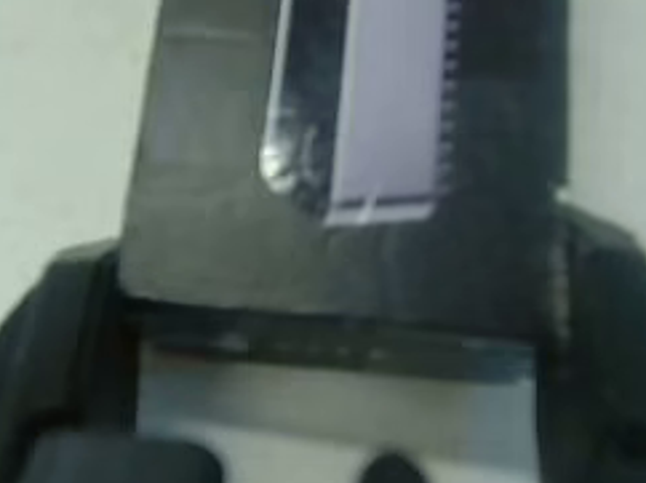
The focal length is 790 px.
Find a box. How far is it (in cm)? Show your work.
Position in the image: (351, 164)
Edge pixels: (161, 8), (564, 20)
Size in the image = sqrt((564 - 161)^2 + (20 - 8)^2) = 403 px
Physical size ≈ 5.3 cm
Depth = focal length * physical size / size in the image = 790 * 5.3 / 403 = 10.4 cm
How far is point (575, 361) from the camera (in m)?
0.085
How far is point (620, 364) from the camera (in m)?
0.080
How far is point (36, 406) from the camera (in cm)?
7.4
